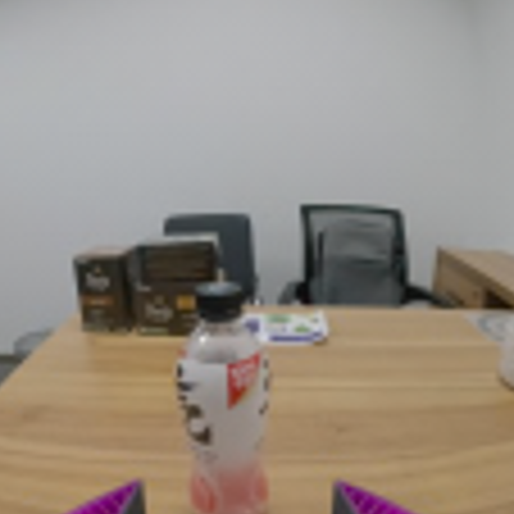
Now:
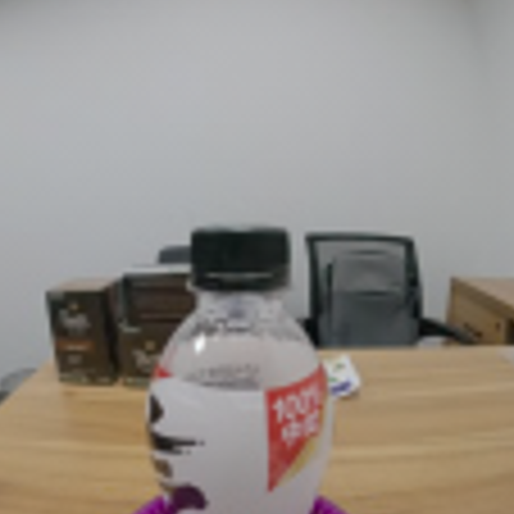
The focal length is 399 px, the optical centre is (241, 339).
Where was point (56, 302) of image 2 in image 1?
[83, 266]
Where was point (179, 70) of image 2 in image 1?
[184, 50]
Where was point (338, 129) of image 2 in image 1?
[335, 106]
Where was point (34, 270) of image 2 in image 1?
[46, 238]
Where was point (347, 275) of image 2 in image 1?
[337, 243]
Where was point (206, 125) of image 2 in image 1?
[210, 101]
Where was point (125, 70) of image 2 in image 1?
[132, 50]
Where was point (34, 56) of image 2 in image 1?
[43, 38]
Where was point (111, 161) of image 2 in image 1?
[120, 135]
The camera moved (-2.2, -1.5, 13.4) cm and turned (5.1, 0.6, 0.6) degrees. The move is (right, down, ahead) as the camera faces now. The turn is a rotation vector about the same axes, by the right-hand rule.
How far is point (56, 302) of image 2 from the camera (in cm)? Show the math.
In image 1: (83, 266)
Lens distortion: too large to triangulate
Depth ≈ 53.5 cm
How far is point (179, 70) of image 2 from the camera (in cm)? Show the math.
In image 1: (184, 50)
Lens distortion: too large to triangulate
Depth ≈ 144.2 cm
